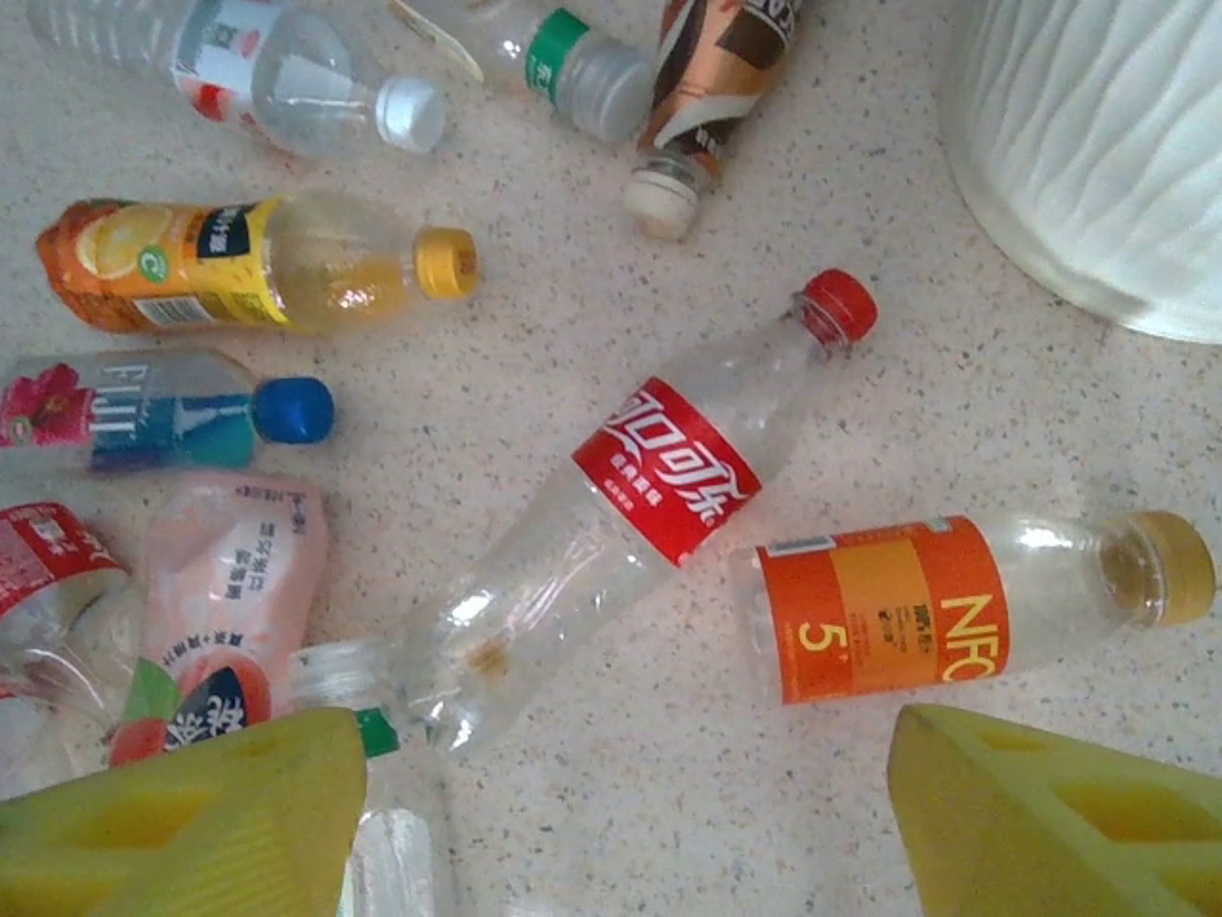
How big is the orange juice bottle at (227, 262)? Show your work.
Real size ≈ 20.1 cm
Edge pixels: (44, 262), (476, 262)
Size in pixels = 476 − 44 = 432 px
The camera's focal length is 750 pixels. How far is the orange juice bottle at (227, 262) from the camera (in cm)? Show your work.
Depth = focal length × real size ÷ size in pixels = 750 × 20.1 ÷ 432 = 34.9 cm
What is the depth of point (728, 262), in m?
0.341
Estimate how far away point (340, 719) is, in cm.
8.8
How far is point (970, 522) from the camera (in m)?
0.261
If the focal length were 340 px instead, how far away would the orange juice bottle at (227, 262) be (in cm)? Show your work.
Depth = focal length × real size ÷ size in pixels = 340 × 20.1 ÷ 432 = 15.8 cm
